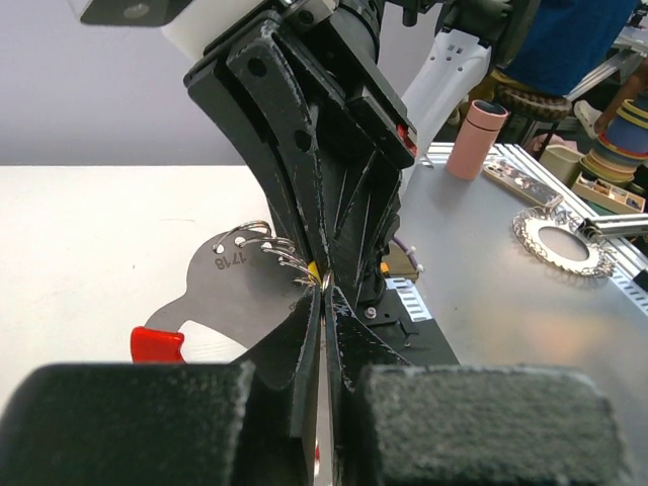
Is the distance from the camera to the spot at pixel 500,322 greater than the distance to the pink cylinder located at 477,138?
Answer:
No.
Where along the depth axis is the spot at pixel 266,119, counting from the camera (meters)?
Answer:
Around 0.174 m.
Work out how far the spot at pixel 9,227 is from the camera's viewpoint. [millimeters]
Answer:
Around 474 mm.
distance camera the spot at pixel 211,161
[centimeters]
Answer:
Around 69.6 cm.
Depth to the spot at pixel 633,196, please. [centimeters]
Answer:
Around 232.8 cm.
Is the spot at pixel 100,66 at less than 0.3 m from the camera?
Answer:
No.
